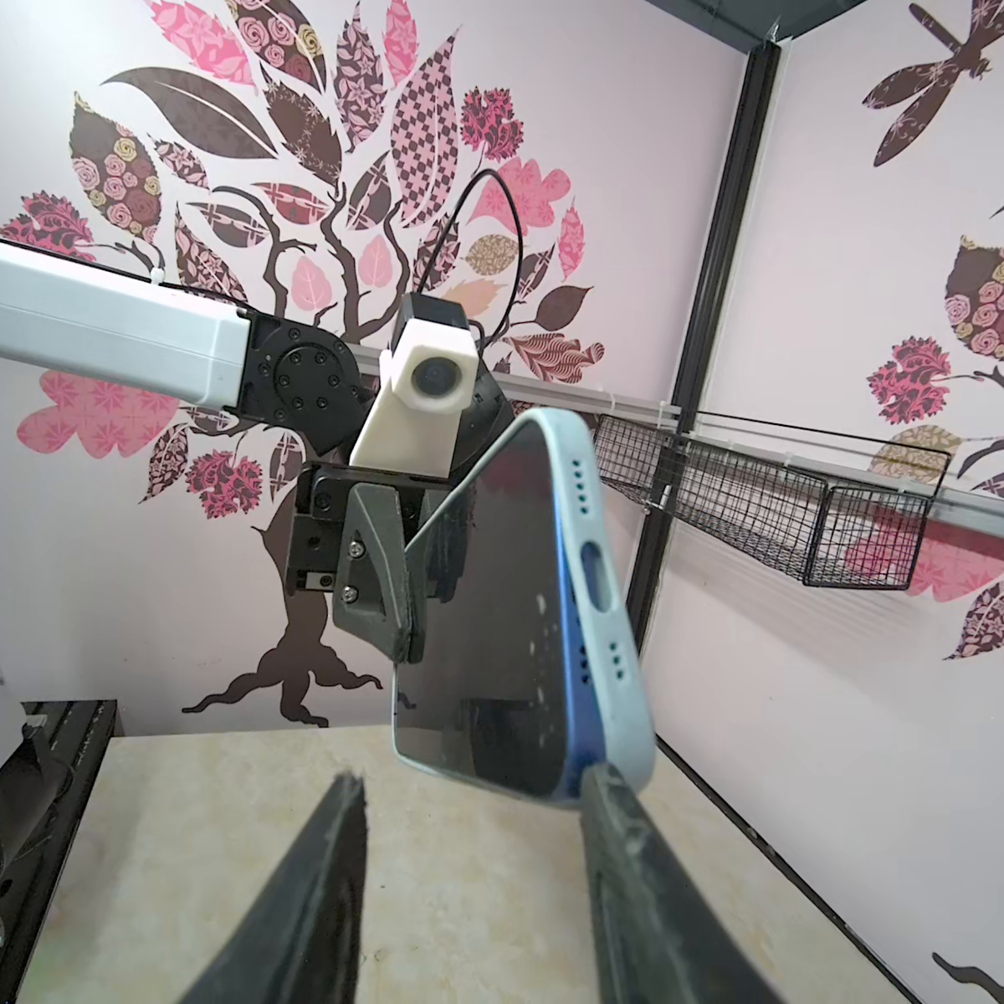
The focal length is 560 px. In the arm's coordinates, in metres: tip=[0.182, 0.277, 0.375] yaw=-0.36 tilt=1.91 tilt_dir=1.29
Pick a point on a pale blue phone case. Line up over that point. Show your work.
Pale blue phone case: pixel (605, 557)
Where the gripper would land: below the image
Offset right in the image ≈ 0.018 m
Offset up in the image ≈ 0.013 m
Image right, in the arm's axes = (cos(yaw), sin(yaw)) = (cos(-0.36), sin(-0.36)) = (0.936, -0.352)
Image up, in the arm's axes = (-sin(yaw), cos(yaw)) = (0.352, 0.936)
Move = offset right × image right + offset up × image up = 0.018 × (0.936, -0.352) + 0.013 × (0.352, 0.936) = (0.021, 0.006) m
Target = tip + move = (0.182, 0.277) + (0.021, 0.006) = (0.203, 0.283) m
Length of the move = √(0.021² + 0.006²) = 0.022 m
Lined up already (within 0.02 m)? 0.022 ≥ 0.02, so no
